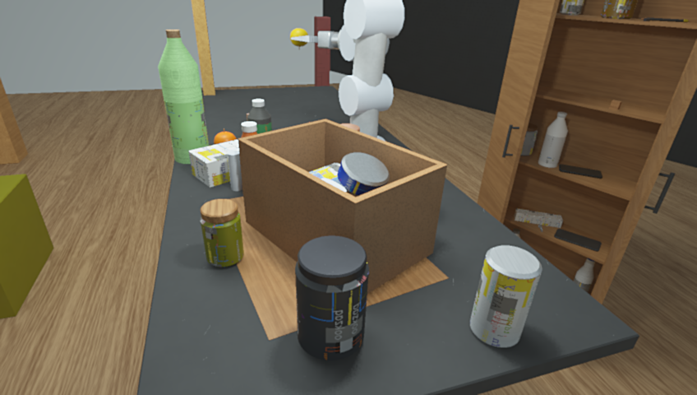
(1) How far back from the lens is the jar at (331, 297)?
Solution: 17.4 inches.
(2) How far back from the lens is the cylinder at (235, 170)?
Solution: 34.2 inches.
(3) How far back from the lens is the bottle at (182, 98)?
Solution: 37.0 inches.
